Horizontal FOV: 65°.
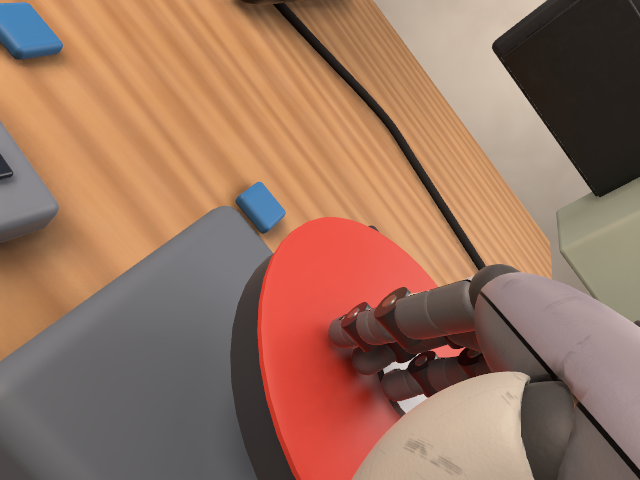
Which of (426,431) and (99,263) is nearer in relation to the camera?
(426,431)

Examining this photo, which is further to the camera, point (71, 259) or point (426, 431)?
point (71, 259)

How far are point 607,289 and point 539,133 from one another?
107.9 cm

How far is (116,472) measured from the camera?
186 mm

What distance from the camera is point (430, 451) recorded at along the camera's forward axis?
0.076m

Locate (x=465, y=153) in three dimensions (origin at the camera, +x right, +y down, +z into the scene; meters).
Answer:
(0.349, -0.208, 1.215)

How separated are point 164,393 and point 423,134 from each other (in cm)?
92.6

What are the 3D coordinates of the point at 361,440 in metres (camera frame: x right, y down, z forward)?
(0.014, 0.068, 0.172)

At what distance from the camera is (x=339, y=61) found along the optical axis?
0.906 meters

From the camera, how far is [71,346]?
0.197m

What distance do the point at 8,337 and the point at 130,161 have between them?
18.4 cm

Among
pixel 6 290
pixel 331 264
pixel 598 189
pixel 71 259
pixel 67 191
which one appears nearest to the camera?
pixel 331 264

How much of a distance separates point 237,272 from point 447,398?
0.213 metres

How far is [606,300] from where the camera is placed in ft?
4.671

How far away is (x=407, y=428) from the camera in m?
0.082

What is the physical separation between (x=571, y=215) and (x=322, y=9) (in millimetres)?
1019

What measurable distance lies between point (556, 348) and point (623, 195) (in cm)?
157.9

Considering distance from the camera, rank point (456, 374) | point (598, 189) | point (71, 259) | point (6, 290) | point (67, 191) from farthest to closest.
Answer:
point (598, 189)
point (67, 191)
point (71, 259)
point (6, 290)
point (456, 374)

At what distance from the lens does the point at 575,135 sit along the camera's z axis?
1464 mm

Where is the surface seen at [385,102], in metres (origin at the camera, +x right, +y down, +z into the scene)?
(0.126, -0.265, 0.977)

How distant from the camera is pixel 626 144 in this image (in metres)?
1.428

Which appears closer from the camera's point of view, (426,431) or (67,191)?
(426,431)

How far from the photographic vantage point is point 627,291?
139.2 cm
